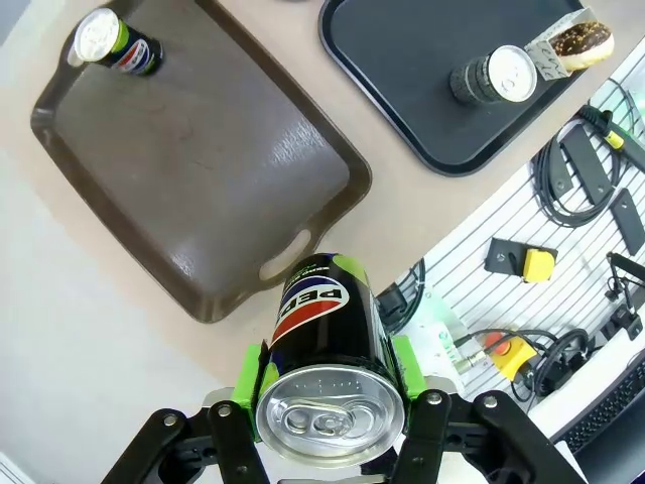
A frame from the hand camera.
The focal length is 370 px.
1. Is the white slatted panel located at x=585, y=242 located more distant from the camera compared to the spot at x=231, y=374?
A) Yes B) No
A)
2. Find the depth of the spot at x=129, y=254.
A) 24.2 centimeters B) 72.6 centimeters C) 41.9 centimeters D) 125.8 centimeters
C)
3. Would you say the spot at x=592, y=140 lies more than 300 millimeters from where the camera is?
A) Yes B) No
A)
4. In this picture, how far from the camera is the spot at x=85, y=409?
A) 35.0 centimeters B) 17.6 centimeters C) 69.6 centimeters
C)
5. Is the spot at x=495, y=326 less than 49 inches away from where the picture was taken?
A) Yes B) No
A)
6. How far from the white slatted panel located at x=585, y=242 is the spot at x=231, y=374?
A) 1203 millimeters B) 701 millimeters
B)
